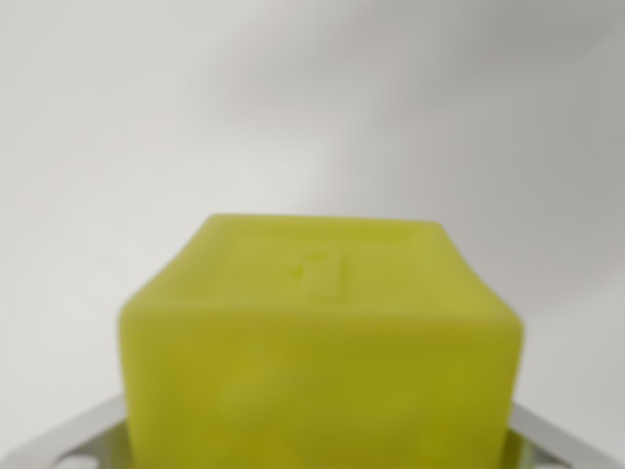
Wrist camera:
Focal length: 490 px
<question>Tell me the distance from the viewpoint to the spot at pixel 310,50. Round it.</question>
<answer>Somewhere near 28 cm.</answer>
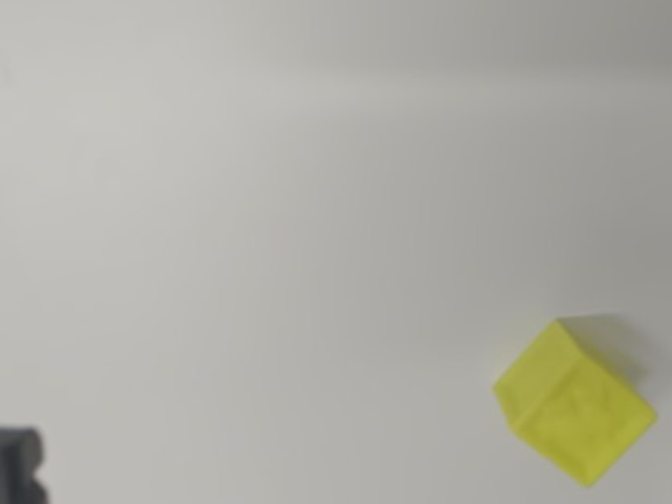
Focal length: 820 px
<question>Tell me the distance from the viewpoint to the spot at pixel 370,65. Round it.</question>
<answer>Somewhere near 43 cm.</answer>
